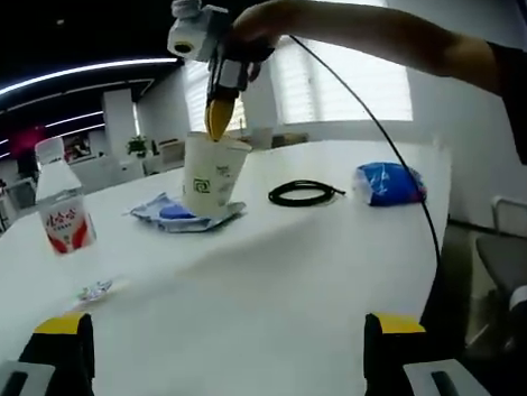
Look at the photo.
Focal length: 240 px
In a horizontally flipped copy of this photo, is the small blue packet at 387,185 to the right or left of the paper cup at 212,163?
Left.
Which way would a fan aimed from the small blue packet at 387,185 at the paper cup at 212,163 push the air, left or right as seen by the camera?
Left.
